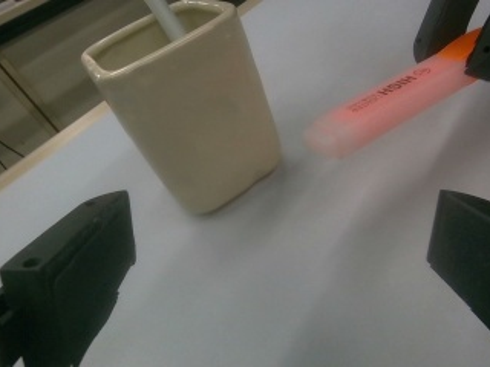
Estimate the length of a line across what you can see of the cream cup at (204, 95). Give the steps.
True size: about 7.8 cm
Edge pixels: (133, 141), (254, 63)
Size in the image = sqrt((254 - 133)^2 + (141 - 63)^2) = 144 px
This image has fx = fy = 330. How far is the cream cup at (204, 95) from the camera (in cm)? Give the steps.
Depth = focal length * true size / size in the image = 330 * 7.8 / 144 = 17.9 cm
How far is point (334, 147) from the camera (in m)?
0.143
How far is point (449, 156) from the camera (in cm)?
19.6
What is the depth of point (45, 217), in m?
0.284
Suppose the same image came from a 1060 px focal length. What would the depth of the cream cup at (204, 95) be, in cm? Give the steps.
Depth = focal length * true size / size in the image = 1060 * 7.8 / 144 = 57.4 cm
